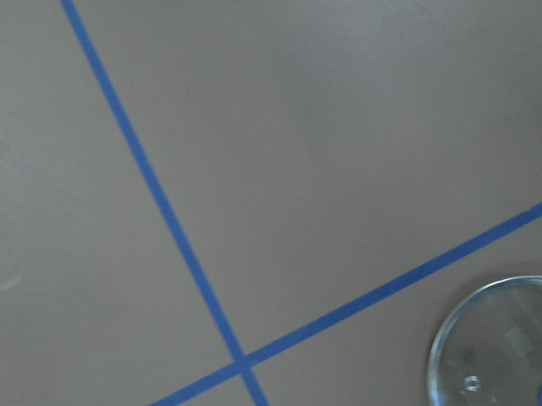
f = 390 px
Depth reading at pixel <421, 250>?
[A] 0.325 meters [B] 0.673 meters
[A]
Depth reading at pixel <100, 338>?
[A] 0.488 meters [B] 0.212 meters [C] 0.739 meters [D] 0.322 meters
[D]
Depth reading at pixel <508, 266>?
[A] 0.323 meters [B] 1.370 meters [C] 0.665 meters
[A]
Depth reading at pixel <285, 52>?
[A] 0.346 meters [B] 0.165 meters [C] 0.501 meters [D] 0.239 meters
[A]
